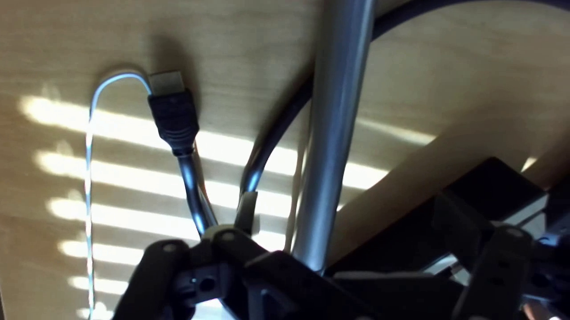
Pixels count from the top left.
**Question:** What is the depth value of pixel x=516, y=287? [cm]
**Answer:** Roughly 8.3 cm from the viewpoint.

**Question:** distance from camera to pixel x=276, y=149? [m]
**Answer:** Close to 0.178 m.

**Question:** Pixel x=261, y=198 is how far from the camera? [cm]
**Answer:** Depth: 19.1 cm.

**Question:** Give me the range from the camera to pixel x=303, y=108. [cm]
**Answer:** 16.8 cm.

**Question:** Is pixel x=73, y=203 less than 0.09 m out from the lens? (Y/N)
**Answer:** N.

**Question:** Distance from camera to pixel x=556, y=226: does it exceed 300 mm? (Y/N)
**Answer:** N.

